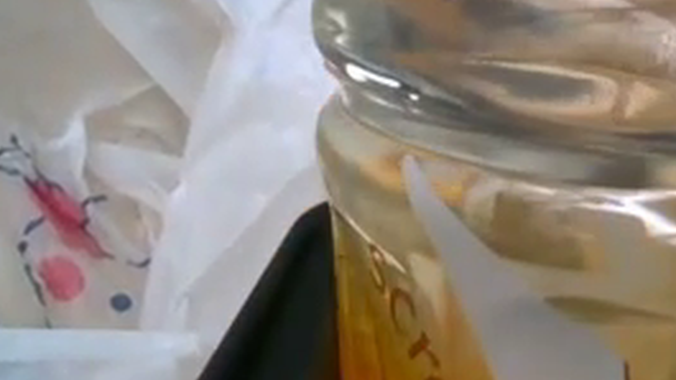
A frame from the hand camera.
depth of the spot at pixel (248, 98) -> 35.8 cm
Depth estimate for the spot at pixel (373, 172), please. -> 8.3 cm
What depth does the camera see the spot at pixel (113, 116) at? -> 40.6 cm
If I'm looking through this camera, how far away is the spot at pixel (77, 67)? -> 40.5 cm
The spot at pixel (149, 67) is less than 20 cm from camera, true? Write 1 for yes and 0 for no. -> 0
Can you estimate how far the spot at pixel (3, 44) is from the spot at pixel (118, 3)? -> 5.7 cm
